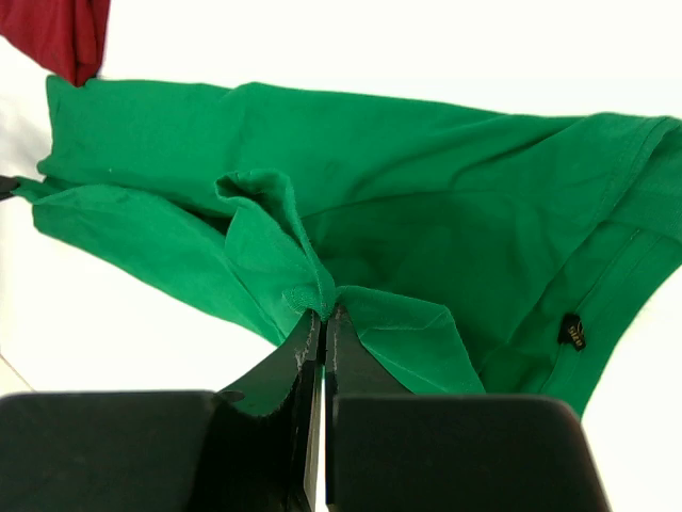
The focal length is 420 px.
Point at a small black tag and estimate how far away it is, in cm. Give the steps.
Pixel: (571, 333)
Endpoints: (572, 314), (572, 344)
Apparent span = 344 - 314 = 30 px
True span: about 1.7 cm
Distance from the camera = focal length * true span / apparent span = 420 * 1.7 / 30 = 23.8 cm
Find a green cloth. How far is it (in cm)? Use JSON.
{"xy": [460, 226], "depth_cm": 26.5}
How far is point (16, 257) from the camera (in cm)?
62.8
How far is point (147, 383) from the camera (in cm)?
48.7
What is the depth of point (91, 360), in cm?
55.3
